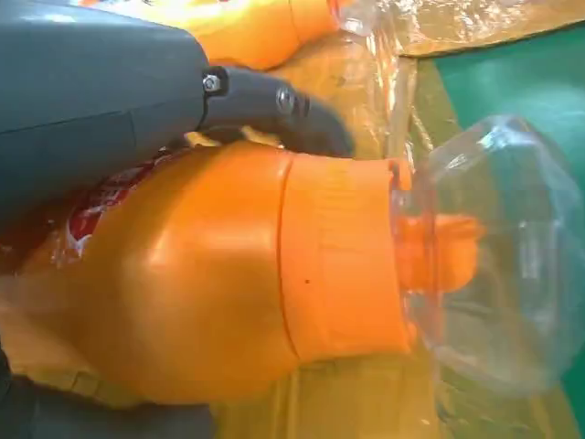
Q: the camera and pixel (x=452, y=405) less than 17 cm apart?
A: Yes.
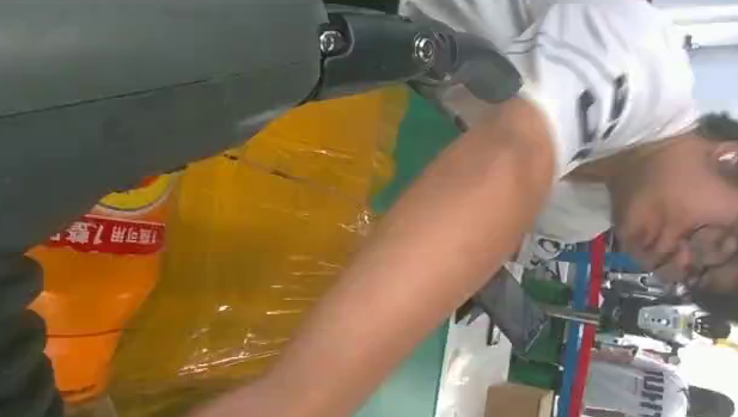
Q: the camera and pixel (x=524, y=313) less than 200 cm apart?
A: Yes.
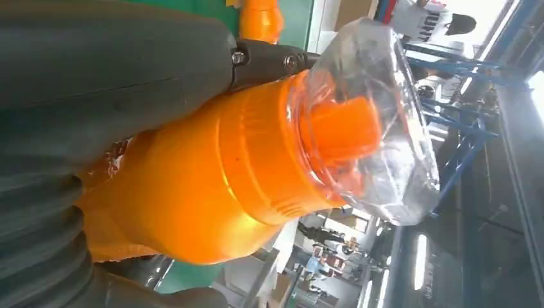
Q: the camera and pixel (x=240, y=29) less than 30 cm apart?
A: No.
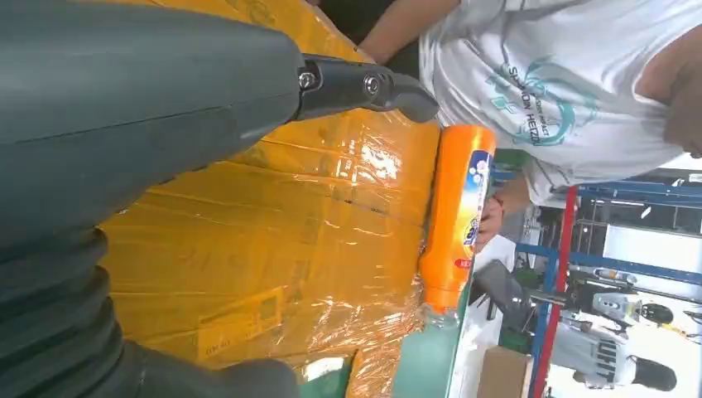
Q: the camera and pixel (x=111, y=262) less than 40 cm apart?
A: Yes.
